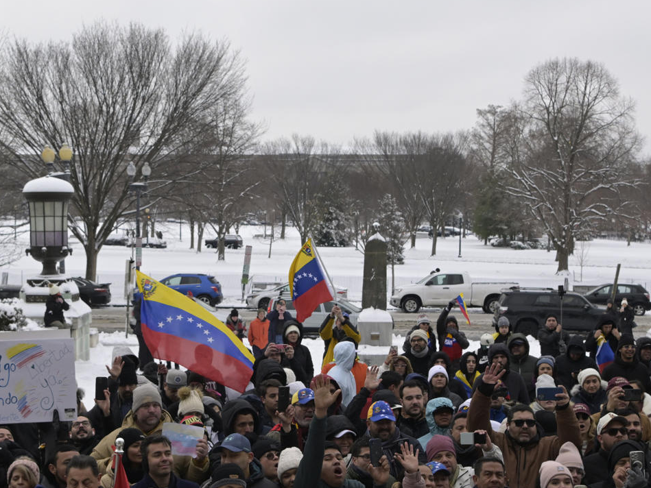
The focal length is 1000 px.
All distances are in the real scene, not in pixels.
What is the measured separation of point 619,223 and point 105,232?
47550 millimetres

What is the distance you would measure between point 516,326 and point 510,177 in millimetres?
45038

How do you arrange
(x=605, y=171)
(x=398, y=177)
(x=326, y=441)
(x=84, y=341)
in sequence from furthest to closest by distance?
(x=398, y=177)
(x=605, y=171)
(x=84, y=341)
(x=326, y=441)

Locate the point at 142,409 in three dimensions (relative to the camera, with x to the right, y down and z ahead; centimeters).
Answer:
(-132, 119, 708)

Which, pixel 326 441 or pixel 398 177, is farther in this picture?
pixel 398 177

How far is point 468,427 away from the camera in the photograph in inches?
303

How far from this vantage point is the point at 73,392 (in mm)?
8307

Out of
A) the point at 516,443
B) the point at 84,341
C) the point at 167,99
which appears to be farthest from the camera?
the point at 167,99

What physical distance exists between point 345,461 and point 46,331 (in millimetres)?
5430

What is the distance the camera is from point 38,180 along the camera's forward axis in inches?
631

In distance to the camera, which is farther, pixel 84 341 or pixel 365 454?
pixel 84 341

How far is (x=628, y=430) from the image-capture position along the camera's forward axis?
7.17 meters

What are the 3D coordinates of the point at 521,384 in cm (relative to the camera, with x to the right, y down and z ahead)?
(189, 137, 975)

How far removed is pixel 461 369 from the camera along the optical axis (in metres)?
11.5

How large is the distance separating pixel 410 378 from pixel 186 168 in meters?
31.8

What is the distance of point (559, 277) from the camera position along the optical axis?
5318 cm

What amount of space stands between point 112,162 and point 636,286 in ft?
65.2

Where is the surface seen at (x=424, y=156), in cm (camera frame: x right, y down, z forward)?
(733, -649, 7654)

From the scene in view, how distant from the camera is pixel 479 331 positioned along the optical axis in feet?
102

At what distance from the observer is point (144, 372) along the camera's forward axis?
36.6 ft

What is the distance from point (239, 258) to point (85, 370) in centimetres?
4977

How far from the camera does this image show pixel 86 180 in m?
37.3

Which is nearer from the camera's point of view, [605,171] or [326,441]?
[326,441]
